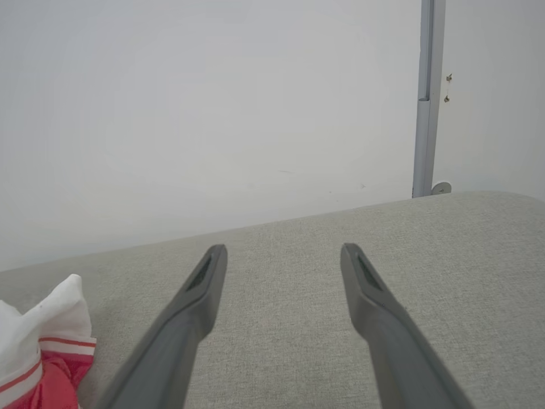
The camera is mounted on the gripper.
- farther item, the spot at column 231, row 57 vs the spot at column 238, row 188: spot at column 238, row 188
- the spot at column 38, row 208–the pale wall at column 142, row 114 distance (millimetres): 311
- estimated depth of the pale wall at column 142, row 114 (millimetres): 501
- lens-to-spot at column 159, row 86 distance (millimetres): 481
